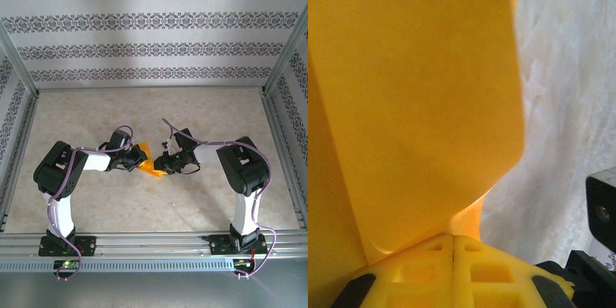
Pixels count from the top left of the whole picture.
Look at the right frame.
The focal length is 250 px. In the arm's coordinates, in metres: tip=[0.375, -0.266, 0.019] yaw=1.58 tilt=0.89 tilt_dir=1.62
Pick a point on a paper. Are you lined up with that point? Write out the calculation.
Paper: pixel (411, 115)
Where the gripper would land if lowered vertically: (449, 245)
Error right in the picture: about -0.015 m
Error up in the picture: about 0.053 m
Picture right, in the arm's axes = (cos(yaw), sin(yaw)) = (cos(1.58), sin(1.58)) = (-0.009, 1.000)
Picture up, in the arm's axes = (-sin(yaw), cos(yaw)) = (-1.000, -0.009)
Move = error right * picture right + error up * picture up = -0.015 * (-0.009, 1.000) + 0.053 * (-1.000, -0.009) = (-0.053, -0.015) m
Goal = tip + move = (0.375, -0.266) + (-0.053, -0.015) = (0.322, -0.281) m
Distance to move = sqrt((-0.053)^2 + (-0.015)^2) = 0.055 m
Lined up (within 0.02 m)? 0.055 >= 0.02, so no
